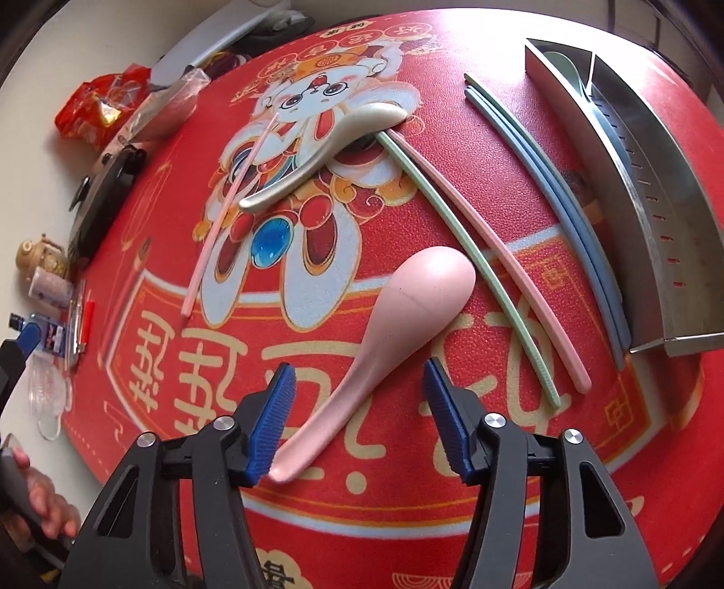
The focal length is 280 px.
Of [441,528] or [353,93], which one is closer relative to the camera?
[441,528]

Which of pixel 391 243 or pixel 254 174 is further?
pixel 254 174

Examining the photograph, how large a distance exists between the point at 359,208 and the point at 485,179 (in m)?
0.080

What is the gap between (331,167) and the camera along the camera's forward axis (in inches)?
7.33

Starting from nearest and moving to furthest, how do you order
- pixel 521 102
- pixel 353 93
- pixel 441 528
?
pixel 441 528 → pixel 521 102 → pixel 353 93

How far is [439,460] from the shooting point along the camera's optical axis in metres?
0.109

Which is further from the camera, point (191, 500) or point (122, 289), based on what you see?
point (122, 289)

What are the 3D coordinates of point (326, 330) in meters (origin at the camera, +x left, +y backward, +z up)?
(0.016, -0.147, -0.016)

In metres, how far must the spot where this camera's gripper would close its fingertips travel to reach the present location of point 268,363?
0.057

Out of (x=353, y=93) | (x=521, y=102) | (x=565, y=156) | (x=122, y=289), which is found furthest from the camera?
(x=122, y=289)

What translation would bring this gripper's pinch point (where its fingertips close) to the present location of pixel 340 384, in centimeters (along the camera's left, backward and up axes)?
(0.9, 0.0, -0.3)

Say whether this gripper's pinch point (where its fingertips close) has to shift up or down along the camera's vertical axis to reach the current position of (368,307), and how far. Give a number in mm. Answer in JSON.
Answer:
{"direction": "up", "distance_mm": 33}

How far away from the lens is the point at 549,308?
108mm

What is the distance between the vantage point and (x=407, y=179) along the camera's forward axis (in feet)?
0.530

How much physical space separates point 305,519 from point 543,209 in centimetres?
21.7

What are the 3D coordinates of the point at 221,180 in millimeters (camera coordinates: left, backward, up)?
(133, -234, 118)

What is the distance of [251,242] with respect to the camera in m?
0.188

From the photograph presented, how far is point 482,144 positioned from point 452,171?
3.5 centimetres

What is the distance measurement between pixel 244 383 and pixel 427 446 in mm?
110

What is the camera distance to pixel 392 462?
4.53 inches

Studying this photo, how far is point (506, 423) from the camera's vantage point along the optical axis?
7.1cm

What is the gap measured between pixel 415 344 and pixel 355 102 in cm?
22.1

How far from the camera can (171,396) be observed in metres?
0.172

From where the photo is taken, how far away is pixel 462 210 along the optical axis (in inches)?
5.49

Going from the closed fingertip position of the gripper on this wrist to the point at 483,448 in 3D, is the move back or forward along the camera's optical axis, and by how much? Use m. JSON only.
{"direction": "back", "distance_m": 0.063}

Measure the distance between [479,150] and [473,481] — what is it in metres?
0.181

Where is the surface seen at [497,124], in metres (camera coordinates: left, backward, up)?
(-0.097, -0.148, 0.123)
